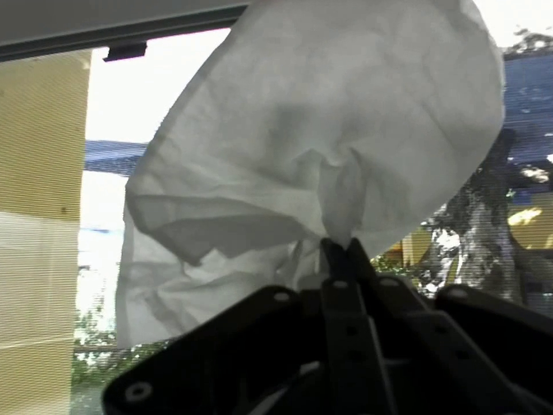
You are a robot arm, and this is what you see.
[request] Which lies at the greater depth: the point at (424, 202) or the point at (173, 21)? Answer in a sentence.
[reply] My answer is the point at (173, 21).
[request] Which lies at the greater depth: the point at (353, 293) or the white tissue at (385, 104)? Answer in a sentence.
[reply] My answer is the white tissue at (385, 104).
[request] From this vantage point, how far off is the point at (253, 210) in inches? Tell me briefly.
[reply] 6.5 inches, roughly.
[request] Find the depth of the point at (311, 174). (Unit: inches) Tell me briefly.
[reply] Looks like 6.5 inches.
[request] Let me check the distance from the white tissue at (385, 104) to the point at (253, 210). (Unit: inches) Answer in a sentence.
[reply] I'd say 2.5 inches.
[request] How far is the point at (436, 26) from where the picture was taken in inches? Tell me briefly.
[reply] 6.2 inches, roughly.
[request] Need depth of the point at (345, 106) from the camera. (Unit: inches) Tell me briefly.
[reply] Estimated at 6.3 inches.
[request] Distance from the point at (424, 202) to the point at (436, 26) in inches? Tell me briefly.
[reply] Best guess: 2.6 inches.
